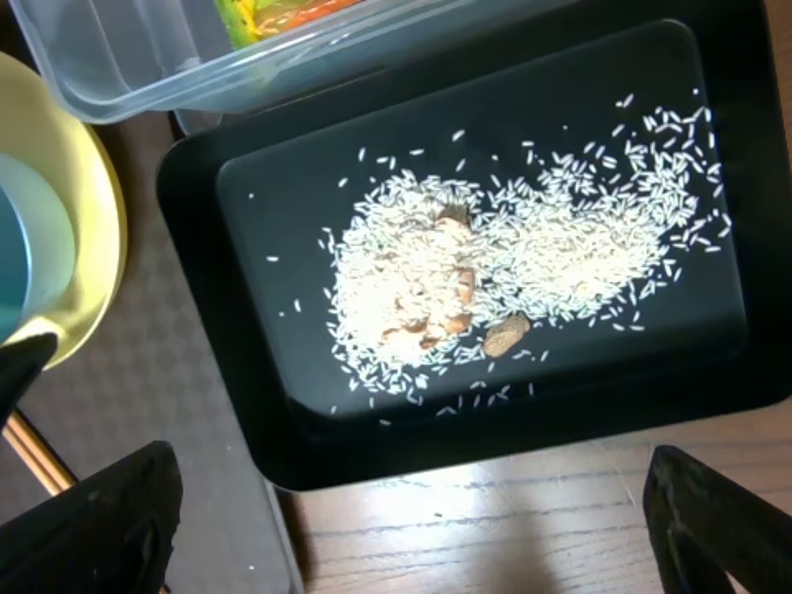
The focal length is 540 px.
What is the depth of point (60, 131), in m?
0.288
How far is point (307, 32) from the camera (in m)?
0.172
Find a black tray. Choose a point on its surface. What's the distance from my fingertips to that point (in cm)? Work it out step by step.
Where the fingertips would meet: at (404, 491), depth ≈ 9.5 cm
Black tray: at (530, 83), depth ≈ 25.4 cm
Ahead = object depth − fingertip depth = 25.4 − 9.5 = 15.9 cm
Right of the fingertips ≈ 6.0 cm
Down from the fingertips ≈ -13.5 cm
Straight-line distance = √(ahead² + right² + down²) = √(15.9² + 6.0² + (-13.5)²) = 21.7 cm
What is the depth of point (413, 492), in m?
0.315
